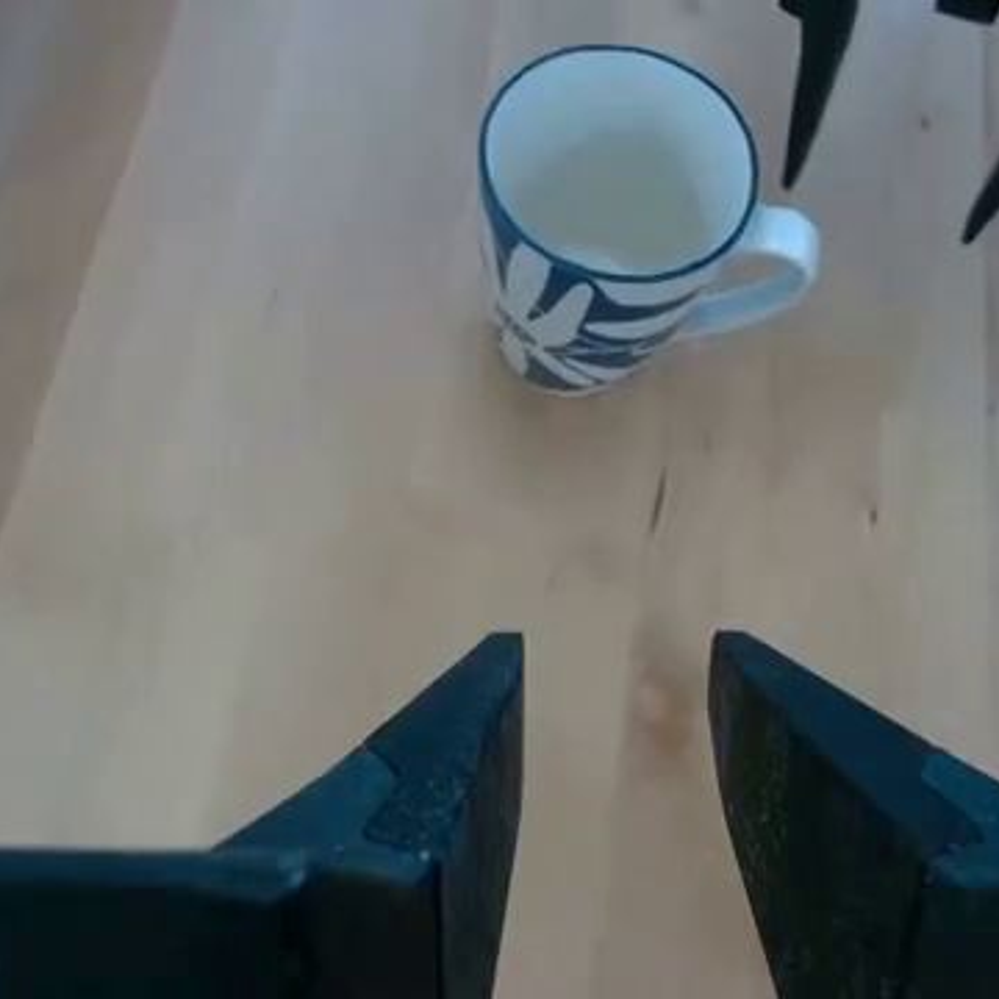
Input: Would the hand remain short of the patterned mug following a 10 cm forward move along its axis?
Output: Yep
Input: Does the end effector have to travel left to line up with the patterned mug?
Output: Nope
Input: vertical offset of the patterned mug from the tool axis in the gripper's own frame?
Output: Offset is 6.7 cm up.
